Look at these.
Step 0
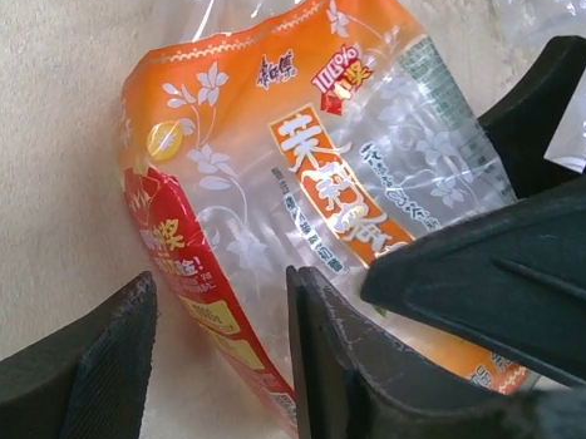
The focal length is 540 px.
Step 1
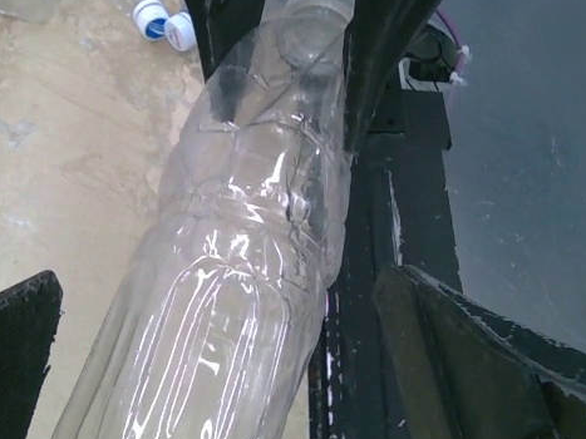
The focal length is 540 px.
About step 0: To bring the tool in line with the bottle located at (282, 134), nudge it right.
